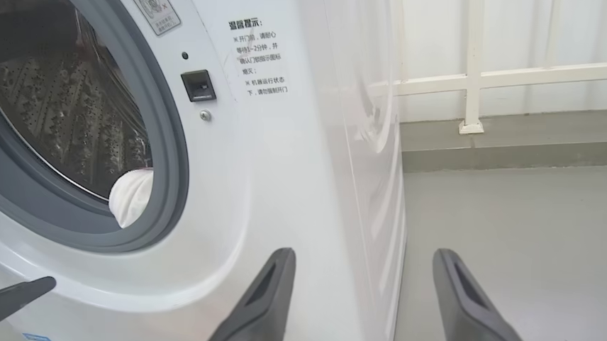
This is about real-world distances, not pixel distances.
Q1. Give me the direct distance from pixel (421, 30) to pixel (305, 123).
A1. 1016 mm

